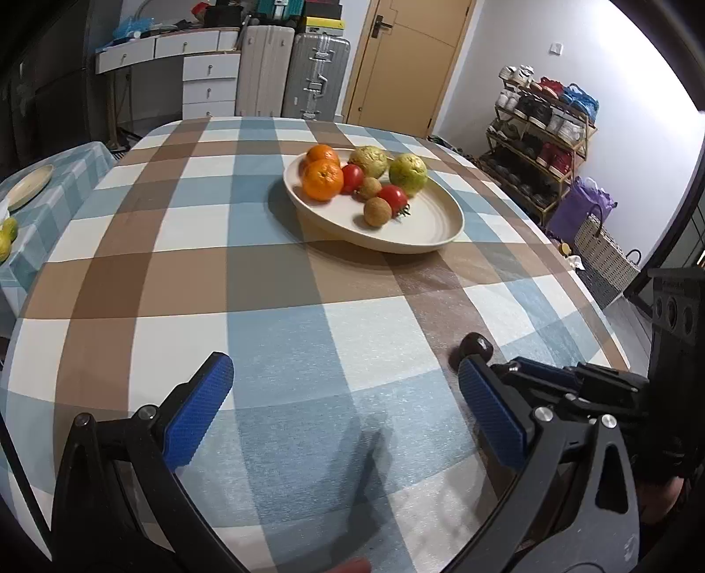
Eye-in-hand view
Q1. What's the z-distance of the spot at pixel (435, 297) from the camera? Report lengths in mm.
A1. Approximately 244 millimeters.

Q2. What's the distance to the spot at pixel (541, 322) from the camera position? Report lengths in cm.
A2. Approximately 25.6 centimeters.

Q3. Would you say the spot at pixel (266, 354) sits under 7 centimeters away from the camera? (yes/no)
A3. No.

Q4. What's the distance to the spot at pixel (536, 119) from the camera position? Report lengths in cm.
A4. Approximately 120.0 centimeters.

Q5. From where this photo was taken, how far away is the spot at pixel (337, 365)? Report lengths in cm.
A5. Approximately 17.7 centimeters.

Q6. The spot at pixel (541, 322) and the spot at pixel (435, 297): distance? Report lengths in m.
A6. Approximately 0.152 meters.

